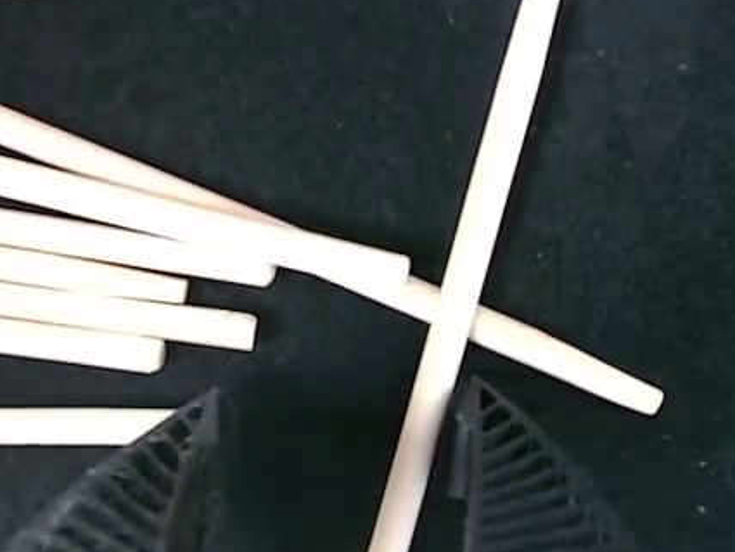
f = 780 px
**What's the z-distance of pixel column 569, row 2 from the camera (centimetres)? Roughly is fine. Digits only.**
13

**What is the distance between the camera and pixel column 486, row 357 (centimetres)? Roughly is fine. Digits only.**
13

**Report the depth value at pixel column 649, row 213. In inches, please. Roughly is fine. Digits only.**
5

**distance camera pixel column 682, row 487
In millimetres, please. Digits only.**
132

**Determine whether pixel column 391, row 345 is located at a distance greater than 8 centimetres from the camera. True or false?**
true

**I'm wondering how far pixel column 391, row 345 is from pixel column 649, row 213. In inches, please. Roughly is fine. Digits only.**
2

